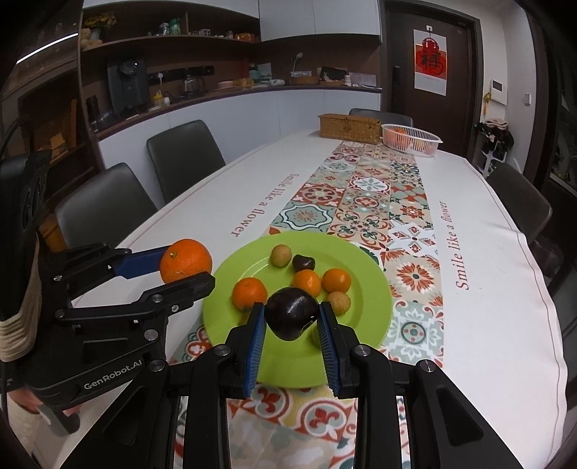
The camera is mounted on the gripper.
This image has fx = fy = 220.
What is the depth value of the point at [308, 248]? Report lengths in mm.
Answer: 312 mm
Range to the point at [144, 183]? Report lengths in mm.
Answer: 814 mm
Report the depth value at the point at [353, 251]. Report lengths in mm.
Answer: 293 mm
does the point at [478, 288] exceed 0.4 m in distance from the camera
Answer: no
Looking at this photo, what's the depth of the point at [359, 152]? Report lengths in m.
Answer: 0.700 m
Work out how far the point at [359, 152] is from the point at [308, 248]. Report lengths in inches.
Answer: 21.8 in
